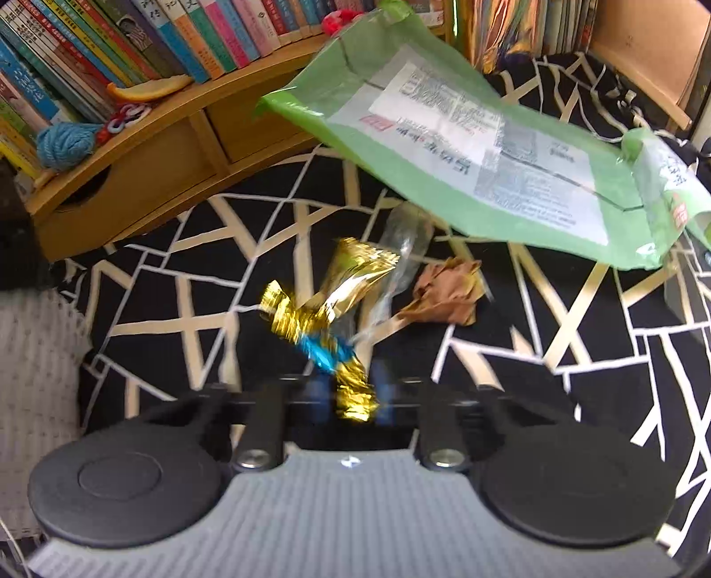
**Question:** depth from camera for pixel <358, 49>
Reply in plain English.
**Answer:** About 19.9 centimeters.

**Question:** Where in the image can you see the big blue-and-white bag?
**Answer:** This photo doesn't show any big blue-and-white bag.

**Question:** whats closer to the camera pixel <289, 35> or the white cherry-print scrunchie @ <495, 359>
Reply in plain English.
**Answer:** There isn't a white cherry-print scrunchie in this view.

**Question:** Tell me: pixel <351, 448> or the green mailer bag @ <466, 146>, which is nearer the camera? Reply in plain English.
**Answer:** Pixel <351, 448> sits closer.

